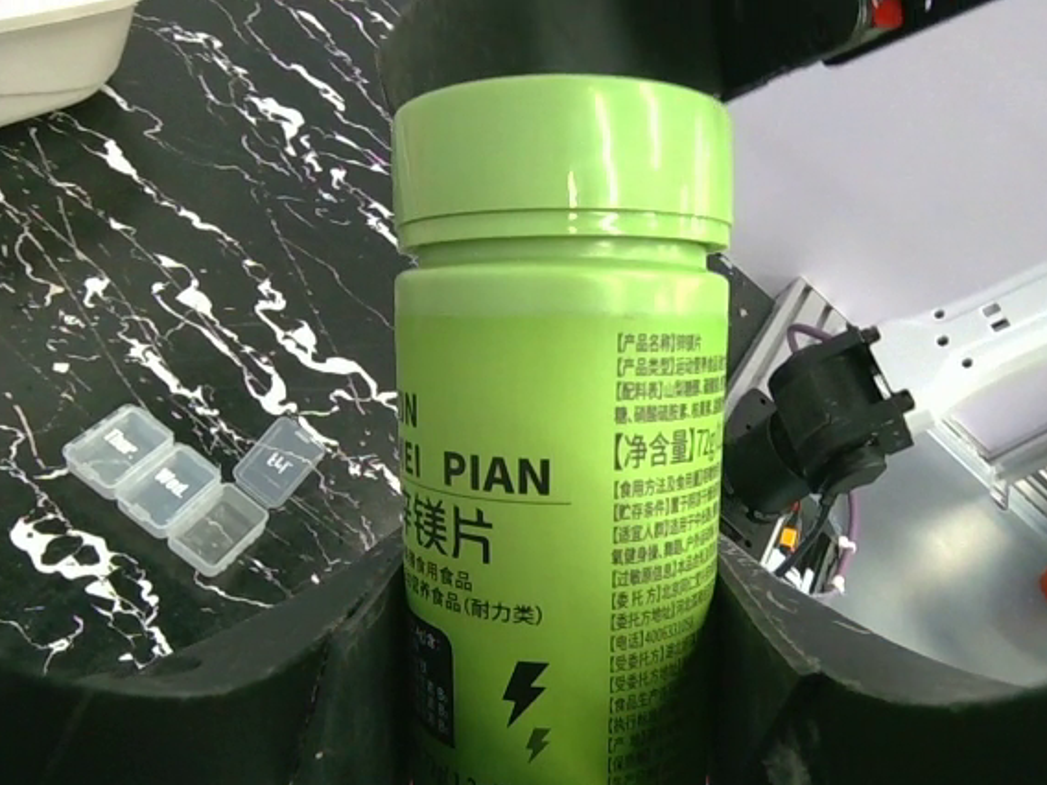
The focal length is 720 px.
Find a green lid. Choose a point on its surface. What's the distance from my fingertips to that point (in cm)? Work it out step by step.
Where the fingertips would meet: at (559, 536), depth: about 14.9 cm
Green lid: at (568, 152), depth: about 8.1 cm
Ahead = object depth - fingertip depth = 8.1 - 14.9 = -6.8 cm
Right of the fingertips: about 0.2 cm
Down from the fingertips: about -5.2 cm
Distance = sqrt(ahead^2 + right^2 + down^2) = sqrt((-6.8)^2 + 0.2^2 + (-5.2)^2) = 8.6 cm
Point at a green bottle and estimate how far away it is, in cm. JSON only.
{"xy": [563, 198], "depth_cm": 8.2}
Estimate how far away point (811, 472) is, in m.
0.450
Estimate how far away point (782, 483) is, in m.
0.478
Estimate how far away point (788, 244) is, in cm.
73.9
